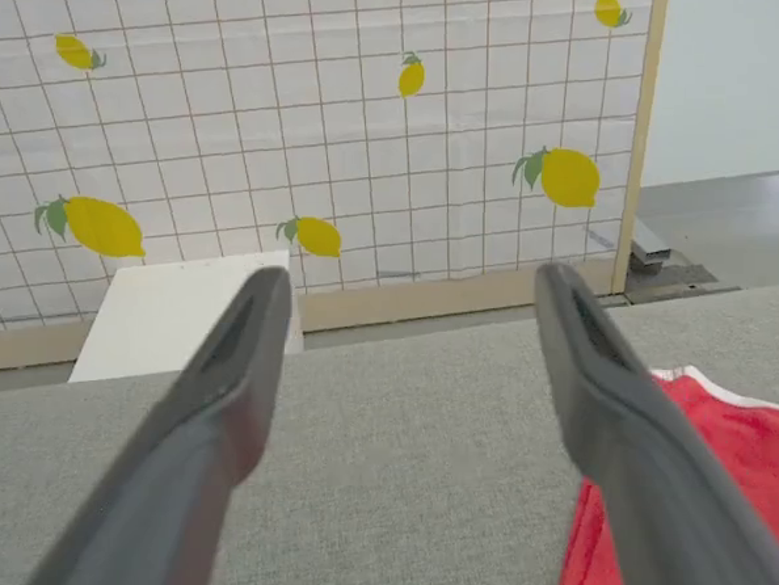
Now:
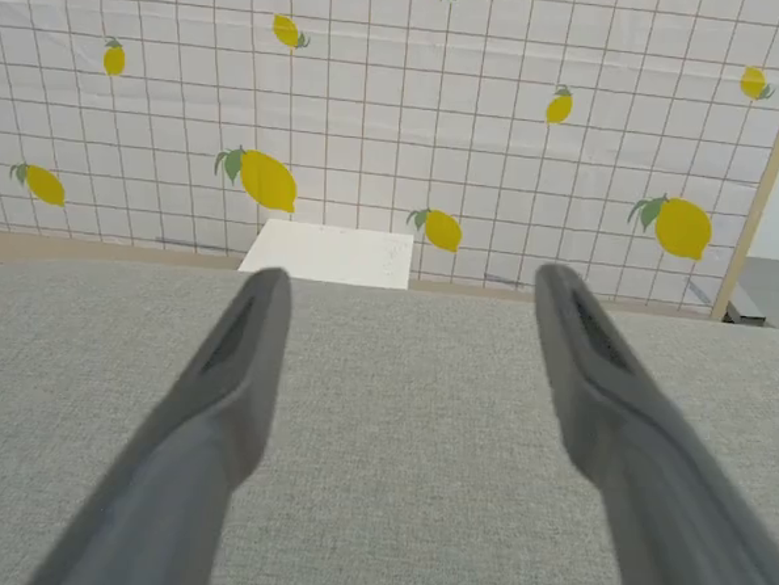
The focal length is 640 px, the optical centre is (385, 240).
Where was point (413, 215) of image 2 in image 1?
[282, 228]
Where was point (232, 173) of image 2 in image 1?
[59, 228]
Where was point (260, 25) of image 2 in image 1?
[41, 51]
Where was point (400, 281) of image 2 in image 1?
hidden
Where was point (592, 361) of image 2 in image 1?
on the gripper
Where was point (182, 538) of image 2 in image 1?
on the gripper
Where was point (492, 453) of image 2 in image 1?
out of view
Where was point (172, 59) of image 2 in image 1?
out of view
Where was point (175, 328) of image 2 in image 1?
out of view
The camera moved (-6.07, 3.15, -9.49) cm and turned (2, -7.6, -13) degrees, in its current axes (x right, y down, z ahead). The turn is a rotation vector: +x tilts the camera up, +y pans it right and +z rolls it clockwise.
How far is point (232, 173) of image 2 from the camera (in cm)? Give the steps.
Same point in image 1: (59, 228)
Lens distortion: small
With the camera's turn undone = (59, 228) rotated by (-2, 7.6, 13) degrees = (167, 191)
Disparity in x = 167 − 232 = -65 px
Pixels from centre = 167 − 385 = -218 px
Depth = (focal length × move right − pixels from centre × move ahead) / disparity = (640 × (-6.07) − (-218) × (-9.49)) / (-65) = (-3884.8 − 2068.82) / (-65) = -5953.62 / (-65) = 91.6 cm
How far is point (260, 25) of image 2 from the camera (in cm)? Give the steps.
Same point in image 1: (41, 51)
Lens distortion: small
With the camera's turn undone = (41, 51) rotated by (-2, 7.6, 13) degrees = (190, 26)
Disparity in x = 190 − 260 = -70 px
Pixels from centre = 190 − 385 = -195 px
Depth = (focal length × move right − pixels from centre × move ahead) / disparity = (640 × (-6.07) − (-195) × (-9.49)) / (-70) = (-3884.8 − 1850.55) / (-70) = -5735.35 / (-70) = 81.9 cm
